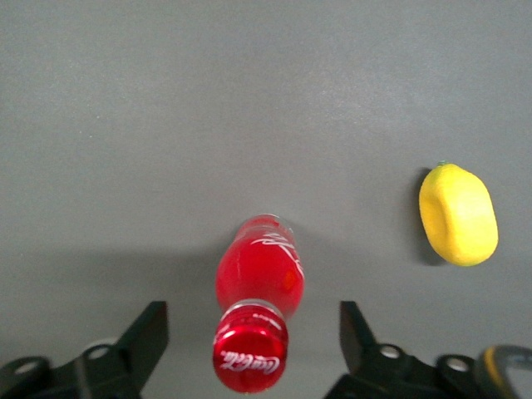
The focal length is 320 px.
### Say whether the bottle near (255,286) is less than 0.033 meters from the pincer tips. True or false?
True.

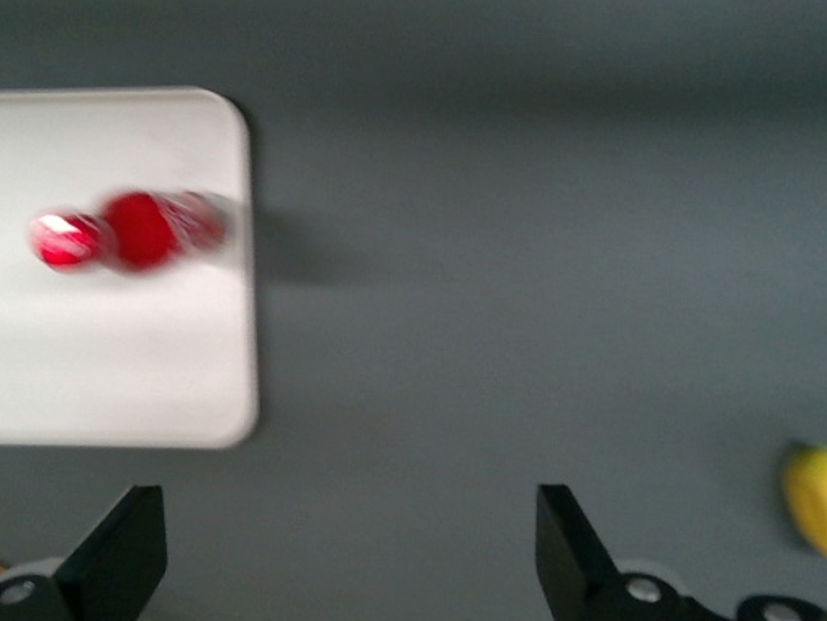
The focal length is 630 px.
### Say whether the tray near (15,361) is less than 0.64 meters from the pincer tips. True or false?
True.

